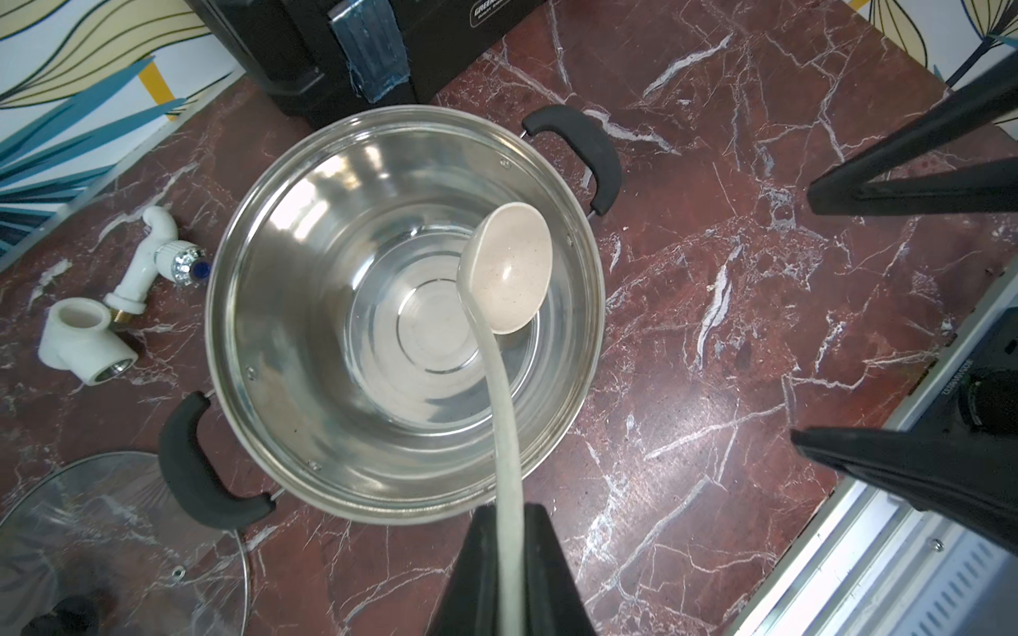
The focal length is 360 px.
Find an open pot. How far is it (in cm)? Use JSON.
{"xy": [265, 231], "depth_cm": 25.0}
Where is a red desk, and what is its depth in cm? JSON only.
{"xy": [744, 330], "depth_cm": 35.2}
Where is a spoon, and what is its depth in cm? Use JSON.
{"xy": [509, 269], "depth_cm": 26.3}
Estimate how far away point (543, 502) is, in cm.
32.5
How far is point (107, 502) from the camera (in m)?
0.32
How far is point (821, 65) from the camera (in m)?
0.40
